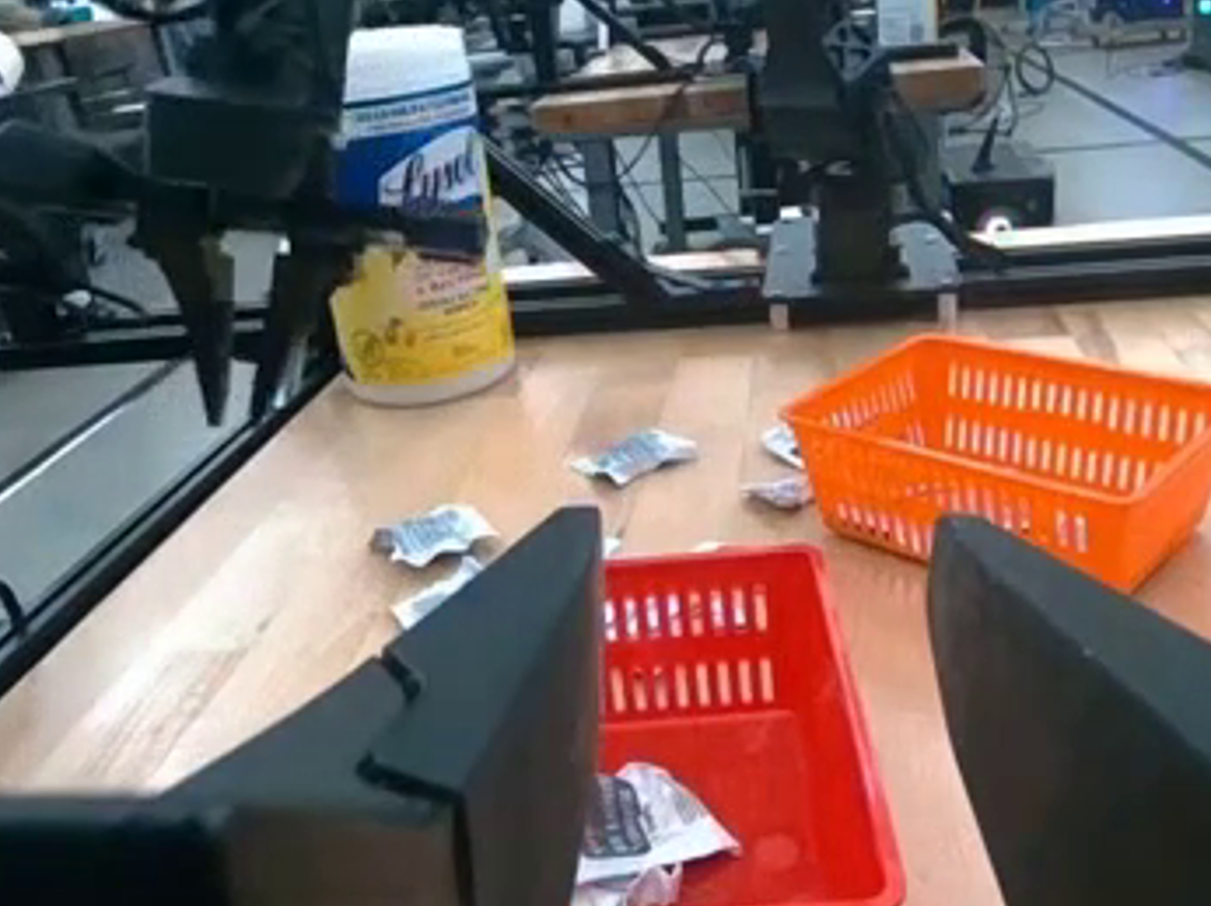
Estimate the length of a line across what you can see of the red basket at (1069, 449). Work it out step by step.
Actual span ≈ 17.8 cm
Edge pixels: (787, 420), (1210, 498)
Span in pixels = √((1210 - 787)² + (498 - 420)²) = 430 px
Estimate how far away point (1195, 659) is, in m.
0.072
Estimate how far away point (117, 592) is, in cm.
54.9
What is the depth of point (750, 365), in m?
0.758
